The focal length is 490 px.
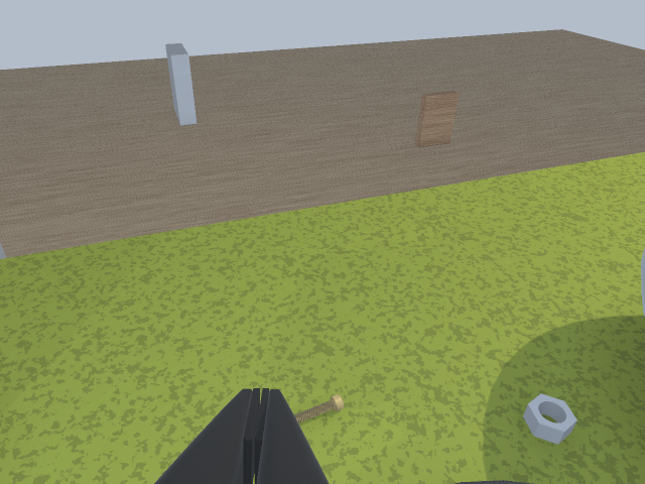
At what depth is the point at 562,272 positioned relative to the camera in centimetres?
29.8

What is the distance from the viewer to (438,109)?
257.9 centimetres

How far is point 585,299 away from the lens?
0.277m

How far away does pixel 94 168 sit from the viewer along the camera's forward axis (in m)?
2.357

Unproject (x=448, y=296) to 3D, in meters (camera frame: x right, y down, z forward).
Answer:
(0.070, 0.031, 0.275)

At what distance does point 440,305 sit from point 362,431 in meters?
0.094

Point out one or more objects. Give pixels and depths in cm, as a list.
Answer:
- bolt (320, 408): 20.5 cm
- nut (552, 411): 21.0 cm

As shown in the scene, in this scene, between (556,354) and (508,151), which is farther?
(508,151)

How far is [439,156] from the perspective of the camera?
101.35 inches

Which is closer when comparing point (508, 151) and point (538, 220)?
point (538, 220)

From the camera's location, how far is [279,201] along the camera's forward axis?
2136mm

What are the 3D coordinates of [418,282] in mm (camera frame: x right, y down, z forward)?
(55, 24, 285)

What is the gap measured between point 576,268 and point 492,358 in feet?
0.340

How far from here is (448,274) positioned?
293 mm

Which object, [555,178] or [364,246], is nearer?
[364,246]

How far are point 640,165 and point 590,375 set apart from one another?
277 mm

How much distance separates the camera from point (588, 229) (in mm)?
340

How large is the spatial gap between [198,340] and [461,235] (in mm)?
185
